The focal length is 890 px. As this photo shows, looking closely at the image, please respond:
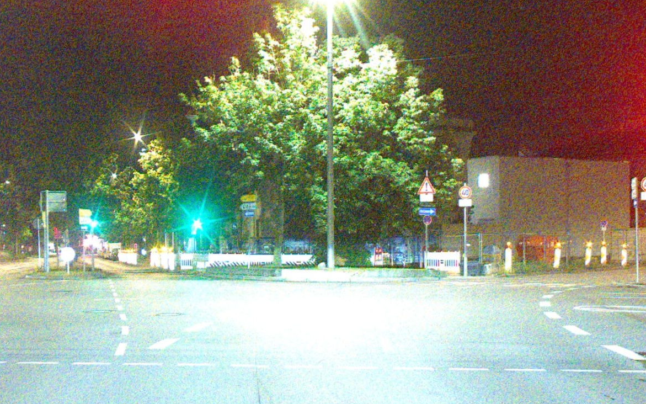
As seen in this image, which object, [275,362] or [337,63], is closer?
[275,362]

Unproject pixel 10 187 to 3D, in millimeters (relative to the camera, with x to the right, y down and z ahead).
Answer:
(-21348, -972, 59701)

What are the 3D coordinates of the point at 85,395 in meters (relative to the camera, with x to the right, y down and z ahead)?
(-2.45, 1.90, 8.98)

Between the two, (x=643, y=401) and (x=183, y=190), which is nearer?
(x=643, y=401)

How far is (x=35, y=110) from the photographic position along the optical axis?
60795 millimetres

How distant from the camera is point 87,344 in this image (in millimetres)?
13484

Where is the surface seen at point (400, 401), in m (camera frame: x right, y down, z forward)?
(0.78, 1.91, 8.92)

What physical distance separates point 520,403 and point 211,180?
51646 mm

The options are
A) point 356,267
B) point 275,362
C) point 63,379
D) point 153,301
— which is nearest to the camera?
point 63,379

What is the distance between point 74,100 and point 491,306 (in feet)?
148

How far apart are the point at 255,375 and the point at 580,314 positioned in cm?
1024

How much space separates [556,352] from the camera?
42.3 ft

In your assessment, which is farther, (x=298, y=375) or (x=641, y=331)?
(x=641, y=331)

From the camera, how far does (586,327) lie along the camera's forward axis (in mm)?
16371

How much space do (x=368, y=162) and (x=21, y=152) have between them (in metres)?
28.5

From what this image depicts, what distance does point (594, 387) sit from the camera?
9879 millimetres

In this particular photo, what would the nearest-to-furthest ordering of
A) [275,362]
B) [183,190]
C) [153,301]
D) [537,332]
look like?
[275,362] < [537,332] < [153,301] < [183,190]

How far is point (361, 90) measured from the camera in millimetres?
44822

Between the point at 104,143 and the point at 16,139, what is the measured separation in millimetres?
5996

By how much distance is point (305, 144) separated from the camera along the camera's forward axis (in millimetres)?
40831

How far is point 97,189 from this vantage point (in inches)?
2436

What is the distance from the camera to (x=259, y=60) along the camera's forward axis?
146 feet

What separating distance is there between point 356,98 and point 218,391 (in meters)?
37.4
